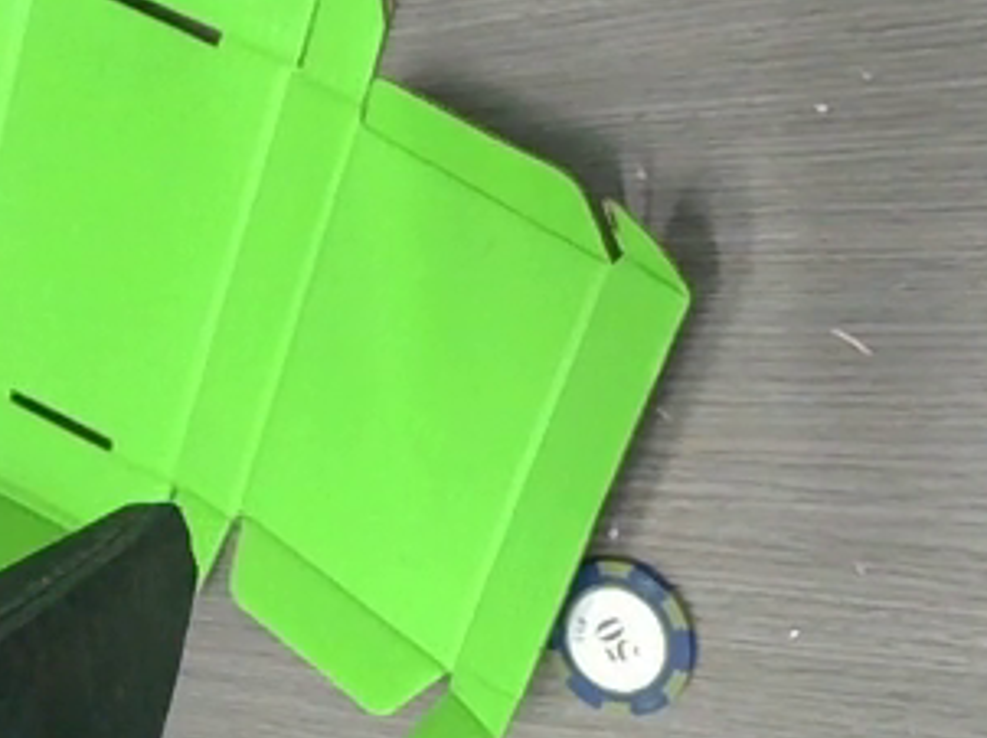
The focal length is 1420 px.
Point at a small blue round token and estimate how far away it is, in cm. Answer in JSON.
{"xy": [625, 641], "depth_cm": 34.4}
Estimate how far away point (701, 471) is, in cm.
33.0
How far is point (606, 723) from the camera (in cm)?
35.4
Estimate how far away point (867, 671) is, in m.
0.321
